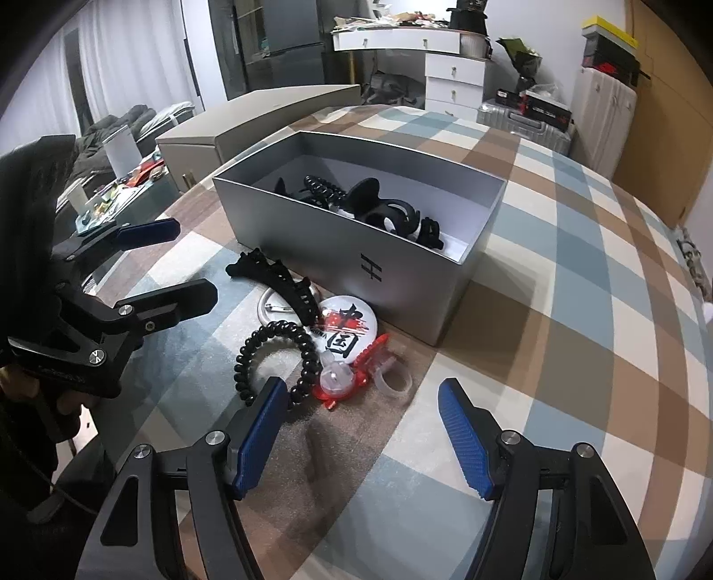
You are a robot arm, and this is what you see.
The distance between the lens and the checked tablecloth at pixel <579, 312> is 0.161 m.
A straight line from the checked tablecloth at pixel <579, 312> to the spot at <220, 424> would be 0.253 m long.
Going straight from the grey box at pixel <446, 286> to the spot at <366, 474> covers 0.095 m.
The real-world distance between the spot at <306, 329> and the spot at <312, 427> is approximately 0.055 m.
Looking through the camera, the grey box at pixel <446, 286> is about 0.114 m away.
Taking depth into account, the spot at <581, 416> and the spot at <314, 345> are 0.168 m apart.
